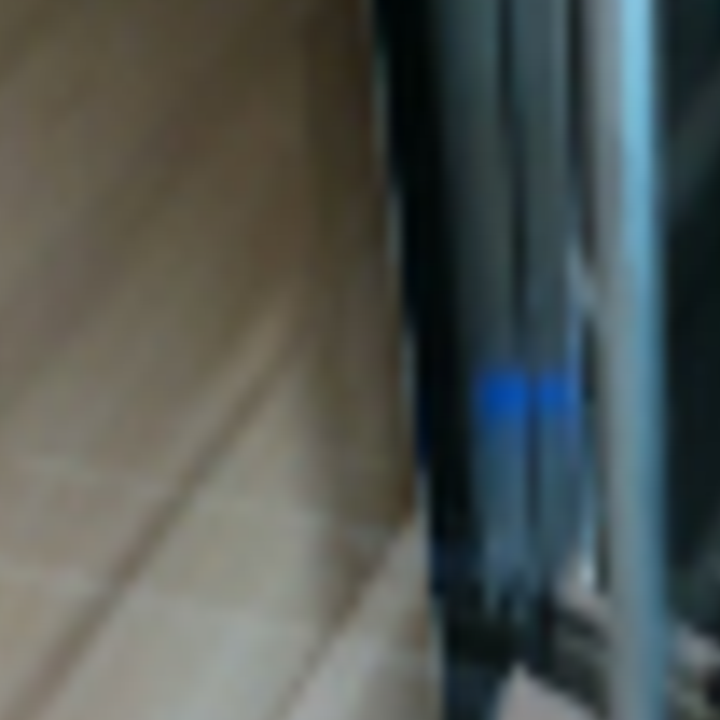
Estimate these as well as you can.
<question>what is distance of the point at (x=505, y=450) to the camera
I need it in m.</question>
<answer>0.262 m</answer>
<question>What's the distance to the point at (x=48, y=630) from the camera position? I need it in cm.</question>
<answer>20.2 cm</answer>
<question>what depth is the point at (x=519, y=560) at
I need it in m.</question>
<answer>0.267 m</answer>
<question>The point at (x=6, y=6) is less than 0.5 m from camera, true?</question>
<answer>Yes</answer>
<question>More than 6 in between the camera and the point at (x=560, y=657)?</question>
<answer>Yes</answer>
